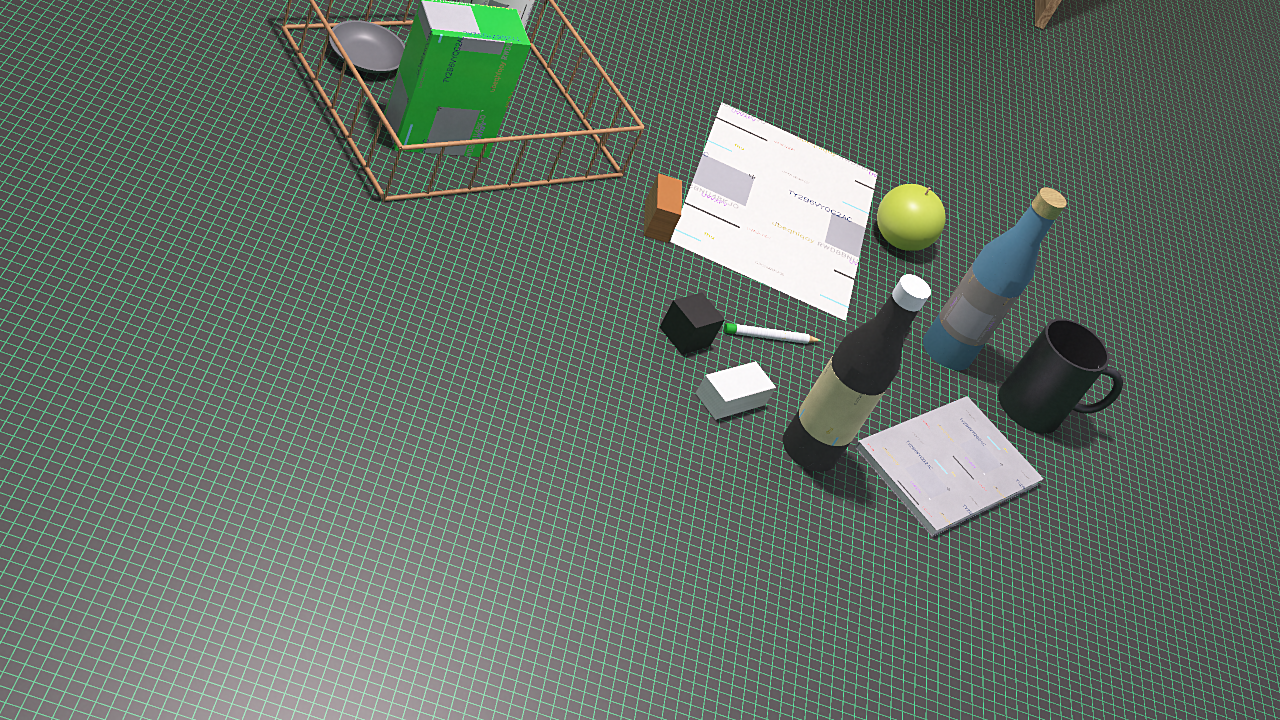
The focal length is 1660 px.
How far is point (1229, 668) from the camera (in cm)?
164.3
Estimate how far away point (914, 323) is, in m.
1.848
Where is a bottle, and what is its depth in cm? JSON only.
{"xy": [991, 286], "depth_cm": 173.4}
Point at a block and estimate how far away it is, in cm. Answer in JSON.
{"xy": [663, 208], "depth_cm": 175.9}
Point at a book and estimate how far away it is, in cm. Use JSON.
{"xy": [948, 465], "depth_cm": 168.7}
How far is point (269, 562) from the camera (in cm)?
132.9
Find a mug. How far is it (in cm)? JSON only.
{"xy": [1057, 377], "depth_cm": 173.8}
